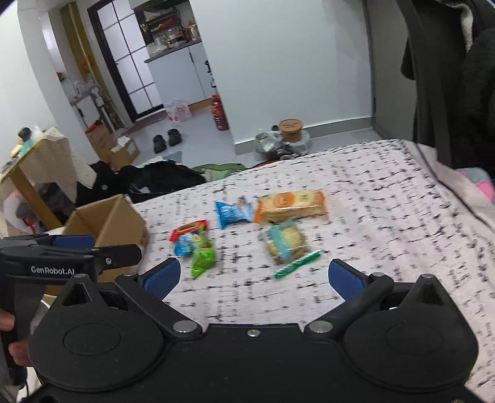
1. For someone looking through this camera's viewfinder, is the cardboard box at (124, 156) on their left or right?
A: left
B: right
A
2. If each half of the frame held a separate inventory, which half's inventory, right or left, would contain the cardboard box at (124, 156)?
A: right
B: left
B
